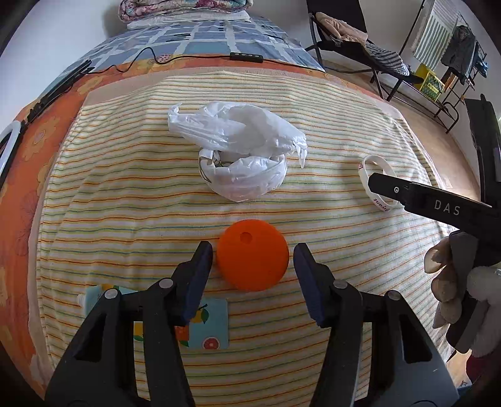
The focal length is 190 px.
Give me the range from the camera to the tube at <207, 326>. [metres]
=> I'd estimate 0.102 metres.
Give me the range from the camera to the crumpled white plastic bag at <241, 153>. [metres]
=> I'd estimate 0.122 metres.
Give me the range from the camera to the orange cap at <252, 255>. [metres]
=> I'd estimate 0.109 metres.
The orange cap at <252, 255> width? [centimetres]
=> It measures about 4.4 centimetres.
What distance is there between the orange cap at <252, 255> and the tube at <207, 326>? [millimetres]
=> I'd say 57 millimetres.
